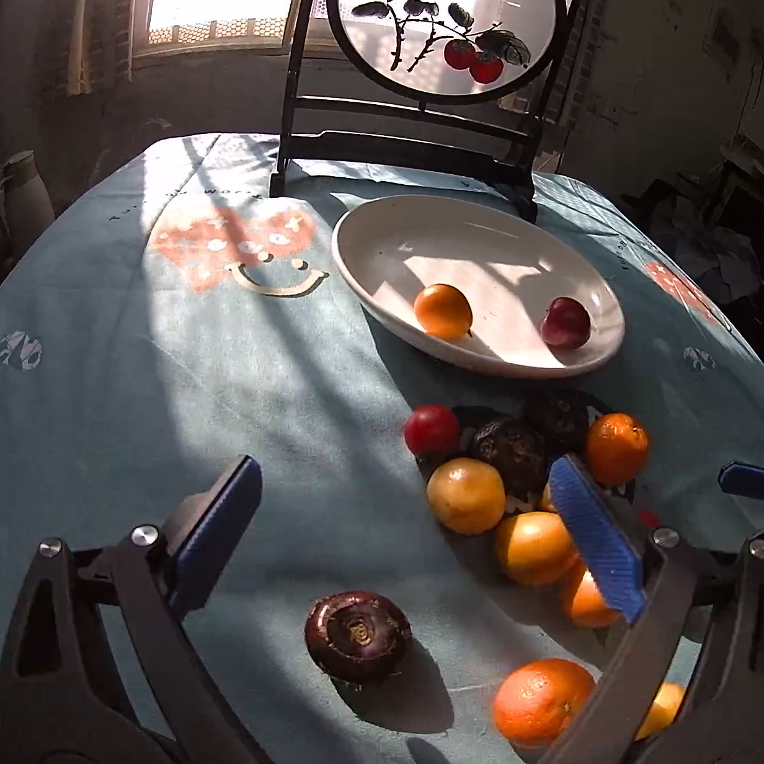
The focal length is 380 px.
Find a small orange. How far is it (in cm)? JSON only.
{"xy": [616, 449], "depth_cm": 19.1}
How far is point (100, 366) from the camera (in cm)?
17.9
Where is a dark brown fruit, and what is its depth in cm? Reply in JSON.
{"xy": [358, 636], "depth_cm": 11.3}
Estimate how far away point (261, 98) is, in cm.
81.4
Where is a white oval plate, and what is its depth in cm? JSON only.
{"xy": [395, 244], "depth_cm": 34.1}
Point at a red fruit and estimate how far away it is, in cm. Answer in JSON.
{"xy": [433, 426], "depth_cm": 18.9}
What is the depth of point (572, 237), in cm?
47.5
